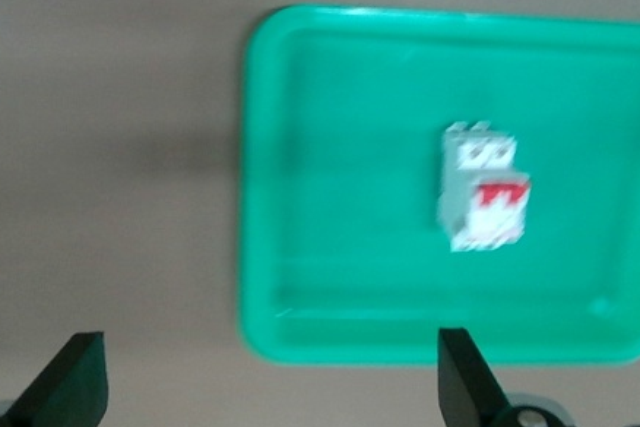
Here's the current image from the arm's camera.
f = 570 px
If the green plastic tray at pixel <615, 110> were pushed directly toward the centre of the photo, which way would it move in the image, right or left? left
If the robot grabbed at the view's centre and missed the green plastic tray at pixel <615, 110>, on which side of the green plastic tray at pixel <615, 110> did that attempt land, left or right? left
